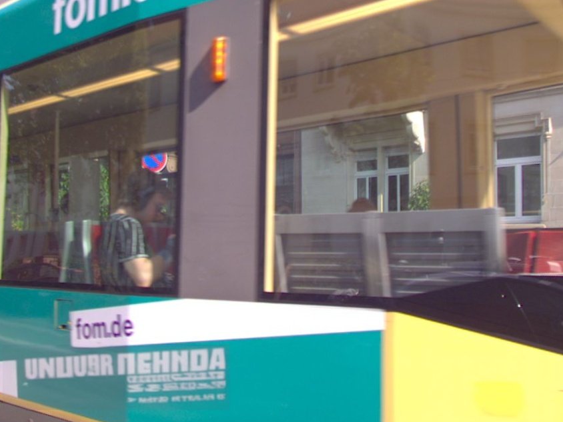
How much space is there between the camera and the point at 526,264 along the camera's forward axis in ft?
7.55

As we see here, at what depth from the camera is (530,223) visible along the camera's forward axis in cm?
226

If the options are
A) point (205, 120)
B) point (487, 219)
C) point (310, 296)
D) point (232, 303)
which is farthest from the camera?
point (205, 120)

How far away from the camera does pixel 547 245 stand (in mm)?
2255

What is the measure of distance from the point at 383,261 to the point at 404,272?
3.4 inches

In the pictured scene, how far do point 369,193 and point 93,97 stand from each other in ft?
5.41

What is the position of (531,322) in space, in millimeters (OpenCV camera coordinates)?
(841, 368, 2311)

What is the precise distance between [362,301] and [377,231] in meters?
0.25

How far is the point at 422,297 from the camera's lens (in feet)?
7.43

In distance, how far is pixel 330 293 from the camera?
8.29 ft

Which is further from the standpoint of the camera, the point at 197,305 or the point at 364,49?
the point at 197,305

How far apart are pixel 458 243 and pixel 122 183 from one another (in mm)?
4269

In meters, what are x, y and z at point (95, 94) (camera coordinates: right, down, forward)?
(-0.92, -0.56, 3.25)

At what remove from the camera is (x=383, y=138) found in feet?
7.82

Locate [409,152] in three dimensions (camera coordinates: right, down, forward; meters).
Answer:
(0.44, -0.20, 2.34)

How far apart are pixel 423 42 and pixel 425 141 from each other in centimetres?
33

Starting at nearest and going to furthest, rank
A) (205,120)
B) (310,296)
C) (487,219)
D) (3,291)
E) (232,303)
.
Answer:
(487,219) → (310,296) → (3,291) → (232,303) → (205,120)

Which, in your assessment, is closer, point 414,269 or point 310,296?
point 414,269

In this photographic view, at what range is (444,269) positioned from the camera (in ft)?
7.39

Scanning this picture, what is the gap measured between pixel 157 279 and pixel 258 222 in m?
0.62

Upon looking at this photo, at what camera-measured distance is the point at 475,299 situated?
7.85ft

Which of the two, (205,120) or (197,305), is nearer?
(197,305)

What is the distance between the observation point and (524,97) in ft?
14.8
